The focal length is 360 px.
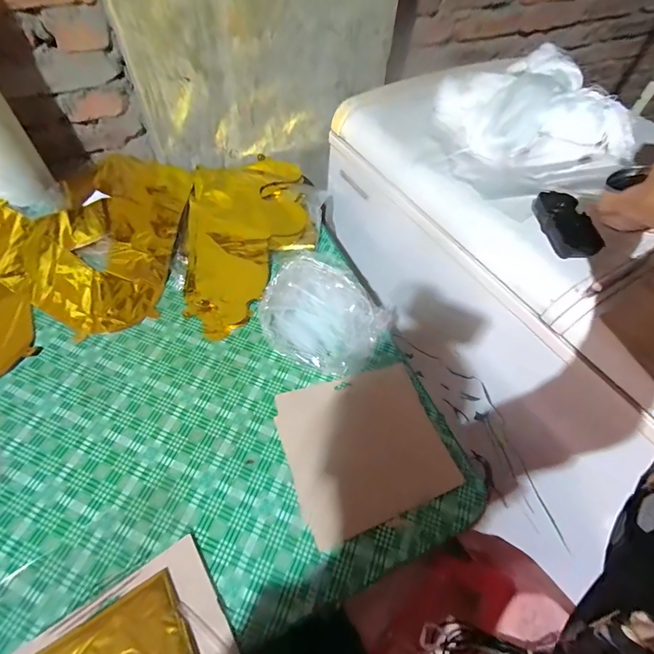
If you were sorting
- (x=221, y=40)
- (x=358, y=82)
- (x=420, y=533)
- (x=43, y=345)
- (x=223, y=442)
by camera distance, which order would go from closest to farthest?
(x=420, y=533) → (x=223, y=442) → (x=43, y=345) → (x=221, y=40) → (x=358, y=82)

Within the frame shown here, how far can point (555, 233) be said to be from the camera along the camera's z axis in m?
0.471

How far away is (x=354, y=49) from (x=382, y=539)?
2.687ft

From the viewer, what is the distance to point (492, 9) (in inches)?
36.36

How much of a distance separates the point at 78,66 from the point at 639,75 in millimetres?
1654

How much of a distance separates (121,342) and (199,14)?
52.6 cm

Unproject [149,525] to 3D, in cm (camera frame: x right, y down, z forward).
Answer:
(-20.0, 22.4, 40.9)

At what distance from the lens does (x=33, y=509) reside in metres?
0.409

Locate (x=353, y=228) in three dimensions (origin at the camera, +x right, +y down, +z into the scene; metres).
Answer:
(0.057, -0.211, 0.780)

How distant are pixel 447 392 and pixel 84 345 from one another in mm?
634

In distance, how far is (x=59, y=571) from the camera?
0.380 metres

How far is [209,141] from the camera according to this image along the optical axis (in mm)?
707

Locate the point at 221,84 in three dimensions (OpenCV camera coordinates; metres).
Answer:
(-0.193, -0.446, 0.667)

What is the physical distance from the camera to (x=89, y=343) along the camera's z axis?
532 mm

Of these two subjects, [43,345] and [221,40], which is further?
[221,40]

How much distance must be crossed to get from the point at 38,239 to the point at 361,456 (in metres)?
0.634

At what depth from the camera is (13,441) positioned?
0.449 m

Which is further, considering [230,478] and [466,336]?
[466,336]

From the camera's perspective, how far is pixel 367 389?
0.526m

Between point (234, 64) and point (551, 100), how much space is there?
1.729 ft

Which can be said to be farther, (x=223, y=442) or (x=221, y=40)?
(x=221, y=40)

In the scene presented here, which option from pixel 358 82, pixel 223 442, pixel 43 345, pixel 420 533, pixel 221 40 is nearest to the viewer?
pixel 420 533

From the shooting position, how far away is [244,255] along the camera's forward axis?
2.043ft
